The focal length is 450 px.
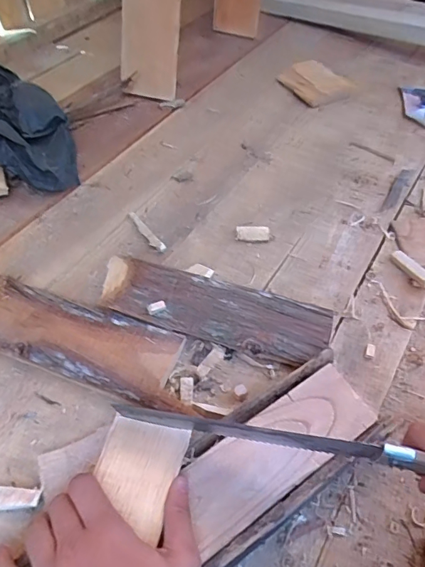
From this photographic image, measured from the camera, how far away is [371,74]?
856 mm

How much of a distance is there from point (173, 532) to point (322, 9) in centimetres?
103.1

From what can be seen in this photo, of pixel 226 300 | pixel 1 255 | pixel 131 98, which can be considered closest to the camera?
pixel 226 300

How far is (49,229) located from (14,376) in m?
0.209

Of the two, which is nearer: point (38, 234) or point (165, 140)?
point (38, 234)

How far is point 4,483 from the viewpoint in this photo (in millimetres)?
387

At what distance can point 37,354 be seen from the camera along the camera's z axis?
0.450 metres

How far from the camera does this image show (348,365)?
46.2 centimetres

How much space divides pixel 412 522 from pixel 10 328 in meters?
0.414

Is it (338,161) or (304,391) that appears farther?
(338,161)

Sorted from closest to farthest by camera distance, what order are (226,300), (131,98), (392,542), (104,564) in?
(104,564) < (392,542) < (226,300) < (131,98)

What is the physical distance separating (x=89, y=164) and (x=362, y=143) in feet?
1.378

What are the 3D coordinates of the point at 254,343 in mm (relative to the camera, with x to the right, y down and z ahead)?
(43, 61, 455)

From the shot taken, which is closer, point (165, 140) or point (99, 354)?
point (99, 354)

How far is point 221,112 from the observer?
0.758 m

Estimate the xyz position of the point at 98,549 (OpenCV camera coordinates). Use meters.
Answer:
(-0.070, 0.162, 0.274)

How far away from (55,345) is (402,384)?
351 millimetres

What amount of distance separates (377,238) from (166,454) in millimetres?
382

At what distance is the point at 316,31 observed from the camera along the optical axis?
970 millimetres

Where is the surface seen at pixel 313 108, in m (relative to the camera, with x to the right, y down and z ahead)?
(0.171, -0.298, 0.764)

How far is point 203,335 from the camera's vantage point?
463 mm

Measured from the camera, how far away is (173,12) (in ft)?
2.368

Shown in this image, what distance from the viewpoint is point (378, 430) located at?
0.364 meters
